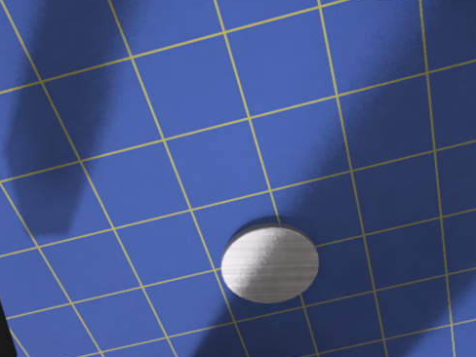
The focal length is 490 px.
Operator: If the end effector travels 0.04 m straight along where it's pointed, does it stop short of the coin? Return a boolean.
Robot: false
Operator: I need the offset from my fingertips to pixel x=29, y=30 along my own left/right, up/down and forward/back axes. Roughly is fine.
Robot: 0.04 m left, then 0.05 m up, then 0.02 m forward
